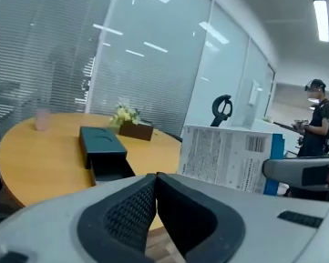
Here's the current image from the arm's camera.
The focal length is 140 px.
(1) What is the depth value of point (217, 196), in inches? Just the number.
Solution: 3
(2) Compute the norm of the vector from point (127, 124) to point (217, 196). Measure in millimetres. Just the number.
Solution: 749
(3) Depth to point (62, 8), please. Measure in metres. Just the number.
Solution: 0.58
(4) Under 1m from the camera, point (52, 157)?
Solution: Yes.
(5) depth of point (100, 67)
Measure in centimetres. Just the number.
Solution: 93
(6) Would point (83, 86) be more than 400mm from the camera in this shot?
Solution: Yes.
